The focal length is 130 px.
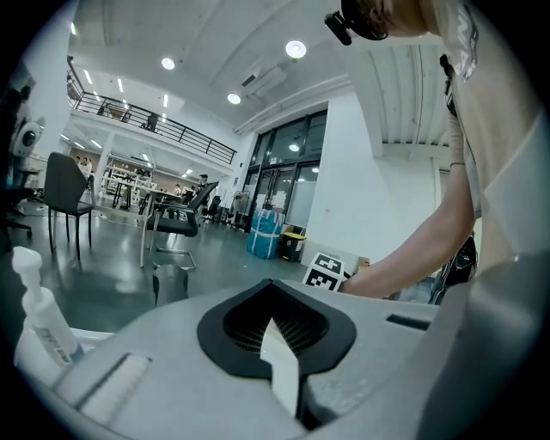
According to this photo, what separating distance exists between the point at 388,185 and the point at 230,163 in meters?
6.361

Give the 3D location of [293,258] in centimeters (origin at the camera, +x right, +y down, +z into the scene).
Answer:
(42.7, 84.6, 257.7)

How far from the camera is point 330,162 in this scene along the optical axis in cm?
271.5

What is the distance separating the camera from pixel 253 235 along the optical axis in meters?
2.548

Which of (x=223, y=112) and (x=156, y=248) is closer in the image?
(x=156, y=248)

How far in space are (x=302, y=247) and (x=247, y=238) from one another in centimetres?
184.9

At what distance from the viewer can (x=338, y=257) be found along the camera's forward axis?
7.010 ft

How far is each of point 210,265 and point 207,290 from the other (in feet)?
1.736

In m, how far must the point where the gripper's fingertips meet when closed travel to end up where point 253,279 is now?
1.562

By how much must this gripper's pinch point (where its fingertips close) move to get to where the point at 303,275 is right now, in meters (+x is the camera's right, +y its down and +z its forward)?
(0.506, 0.911, 1.897)

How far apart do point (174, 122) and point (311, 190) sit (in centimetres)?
598.3

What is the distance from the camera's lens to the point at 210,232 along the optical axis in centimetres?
341.4

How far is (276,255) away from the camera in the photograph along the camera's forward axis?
276.1cm

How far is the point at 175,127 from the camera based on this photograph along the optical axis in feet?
13.156

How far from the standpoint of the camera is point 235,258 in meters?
2.034

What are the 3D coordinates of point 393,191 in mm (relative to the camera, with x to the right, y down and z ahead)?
(2126, -458, 1787)

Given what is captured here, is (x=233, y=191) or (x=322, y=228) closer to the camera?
(x=322, y=228)

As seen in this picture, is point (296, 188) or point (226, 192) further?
point (226, 192)

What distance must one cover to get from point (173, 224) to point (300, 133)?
15.055 ft

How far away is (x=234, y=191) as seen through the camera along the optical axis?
547.1cm

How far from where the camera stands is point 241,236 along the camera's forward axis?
12.899ft

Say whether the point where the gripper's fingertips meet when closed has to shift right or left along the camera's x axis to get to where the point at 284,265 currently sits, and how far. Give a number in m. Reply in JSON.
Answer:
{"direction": "right", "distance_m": 0.201}

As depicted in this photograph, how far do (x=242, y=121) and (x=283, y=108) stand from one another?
2.513 m

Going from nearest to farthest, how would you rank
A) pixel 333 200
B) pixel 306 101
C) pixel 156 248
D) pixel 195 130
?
pixel 156 248 → pixel 333 200 → pixel 306 101 → pixel 195 130

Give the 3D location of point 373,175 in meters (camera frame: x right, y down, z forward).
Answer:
(1.918, -0.789, 2.053)

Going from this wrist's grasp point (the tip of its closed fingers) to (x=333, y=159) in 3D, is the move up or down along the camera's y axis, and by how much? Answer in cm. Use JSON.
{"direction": "up", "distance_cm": 137.1}

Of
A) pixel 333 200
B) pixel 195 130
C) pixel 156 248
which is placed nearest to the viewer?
pixel 156 248
